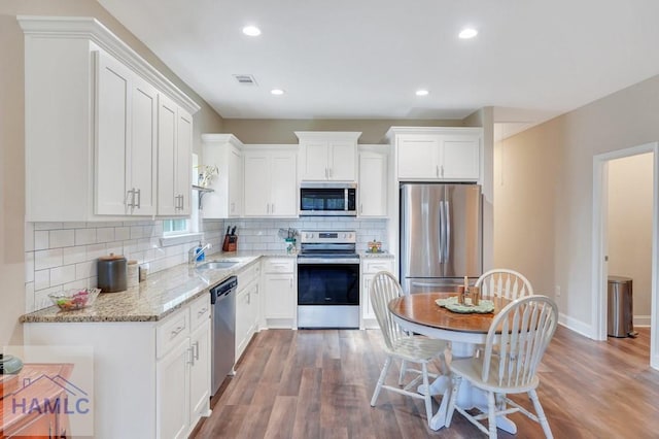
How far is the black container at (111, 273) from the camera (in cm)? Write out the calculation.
Opposite edges: (111, 254), (111, 292)
Actual span ≈ 24.7 cm
Apparent span = 292 - 254 = 38 px
Focal length ≈ 340 px
Depth = focal length * actual span / apparent span = 340 * 24.7 / 38 = 221.0 cm
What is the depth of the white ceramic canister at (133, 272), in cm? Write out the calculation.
Opposite edges: (132, 259), (132, 287)
Actual span ≈ 20.0 cm
Apparent span = 287 - 259 = 28 px
Depth = focal length * actual span / apparent span = 340 * 20.0 / 28 = 242.9 cm
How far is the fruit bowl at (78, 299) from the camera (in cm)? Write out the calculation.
Opposite edges: (50, 299), (100, 292)
Actual span ≈ 27.0 cm
Apparent span = sqrt((100 - 50)^2 + (299 - 292)^2) = 50 px
Depth = focal length * actual span / apparent span = 340 * 27.0 / 50 = 183.6 cm
